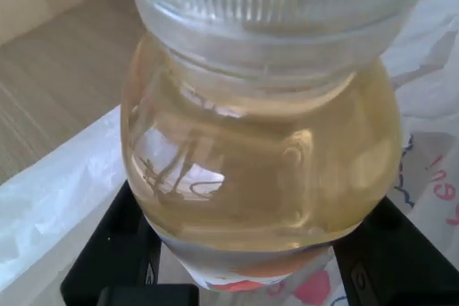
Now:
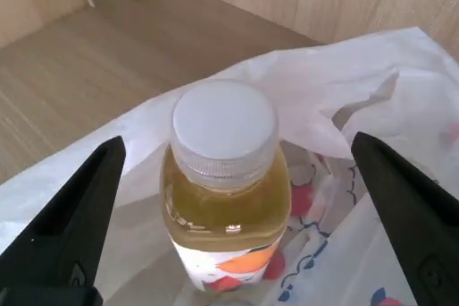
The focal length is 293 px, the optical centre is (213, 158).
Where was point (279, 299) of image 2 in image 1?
out of view
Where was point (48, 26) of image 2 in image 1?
[57, 17]
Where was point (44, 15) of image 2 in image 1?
[52, 6]
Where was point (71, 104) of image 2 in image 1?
[78, 99]
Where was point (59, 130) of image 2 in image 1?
[64, 128]
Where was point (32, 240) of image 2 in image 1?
on the gripper
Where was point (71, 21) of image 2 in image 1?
[81, 12]
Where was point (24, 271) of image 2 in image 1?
on the gripper
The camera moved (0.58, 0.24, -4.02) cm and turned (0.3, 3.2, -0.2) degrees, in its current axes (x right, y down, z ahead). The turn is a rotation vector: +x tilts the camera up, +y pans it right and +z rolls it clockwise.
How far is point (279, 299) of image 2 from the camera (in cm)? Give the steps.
Match in image 1: out of view, so can't triangulate
Depth ≈ 18.9 cm
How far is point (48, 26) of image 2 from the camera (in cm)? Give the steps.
Match in image 1: (57, 17)
Lens distortion: small
With the camera's turn undone = (57, 17) rotated by (-0.3, -3.2, 0.2) degrees = (36, 14)
Parallax in x = 36 - 48 = -12 px
Pixels from centre = 36 - 213 = -177 px
Depth = (focal length · move right - pixels from centre · move ahead) / parallax = (293 · 0.58 - (-177) · (-4.02)) / (-12) = (169.94 - 711.54) / (-12) = -541.6 / (-12) = 45.1 cm
